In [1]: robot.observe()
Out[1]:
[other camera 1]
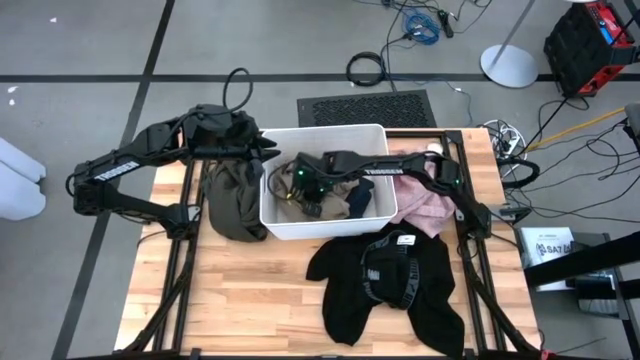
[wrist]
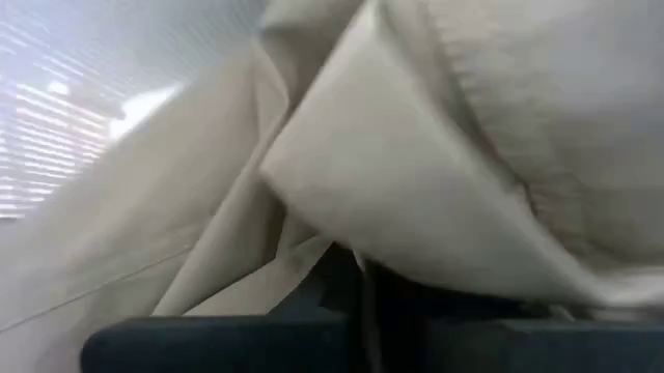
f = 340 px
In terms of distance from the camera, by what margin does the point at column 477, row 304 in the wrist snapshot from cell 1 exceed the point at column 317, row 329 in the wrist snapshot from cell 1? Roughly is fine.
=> 1 in
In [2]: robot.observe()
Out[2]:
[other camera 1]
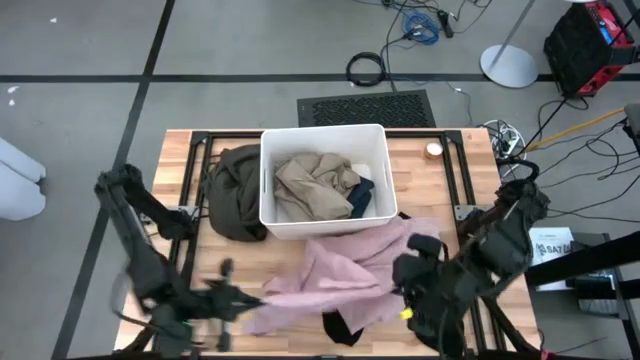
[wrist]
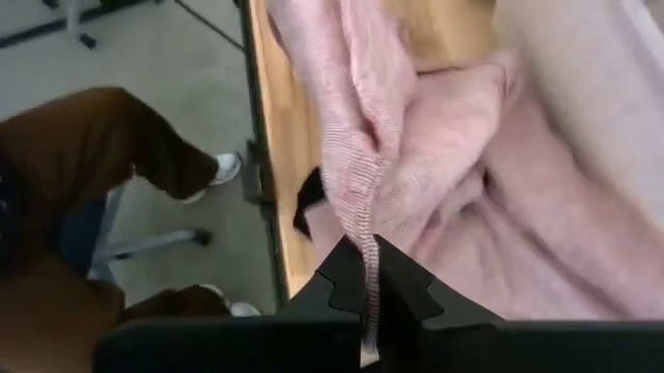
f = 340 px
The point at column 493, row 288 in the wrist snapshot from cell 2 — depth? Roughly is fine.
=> 12 in
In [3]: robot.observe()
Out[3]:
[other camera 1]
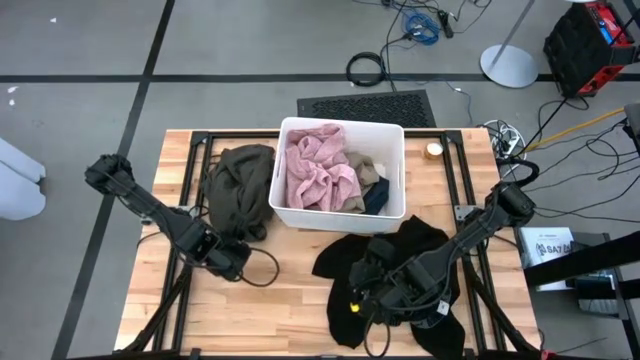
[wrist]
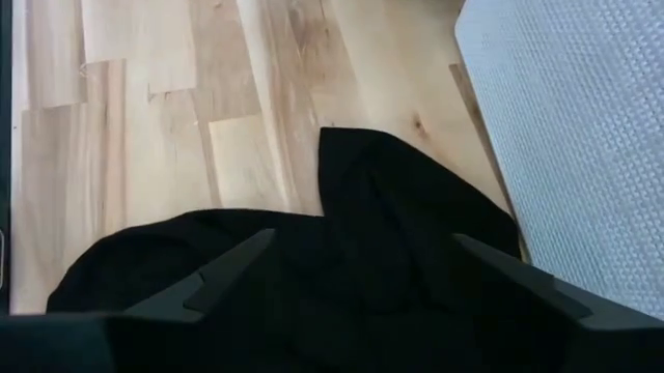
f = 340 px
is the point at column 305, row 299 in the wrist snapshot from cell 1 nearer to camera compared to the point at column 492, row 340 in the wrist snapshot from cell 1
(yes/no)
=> no
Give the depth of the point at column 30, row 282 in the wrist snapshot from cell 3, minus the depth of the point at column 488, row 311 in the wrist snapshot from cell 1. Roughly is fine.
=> 6 in
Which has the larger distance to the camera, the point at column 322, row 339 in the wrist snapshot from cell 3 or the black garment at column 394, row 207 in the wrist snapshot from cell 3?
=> the black garment at column 394, row 207 in the wrist snapshot from cell 3
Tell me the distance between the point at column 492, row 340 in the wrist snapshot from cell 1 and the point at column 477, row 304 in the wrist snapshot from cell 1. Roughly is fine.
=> 1 in
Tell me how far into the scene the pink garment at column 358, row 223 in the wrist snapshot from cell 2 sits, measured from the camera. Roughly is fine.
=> 4 in
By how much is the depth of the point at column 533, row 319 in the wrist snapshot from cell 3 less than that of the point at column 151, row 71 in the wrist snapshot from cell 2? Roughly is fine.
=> 56 in
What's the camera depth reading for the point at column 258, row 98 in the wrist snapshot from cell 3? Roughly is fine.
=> 11 in
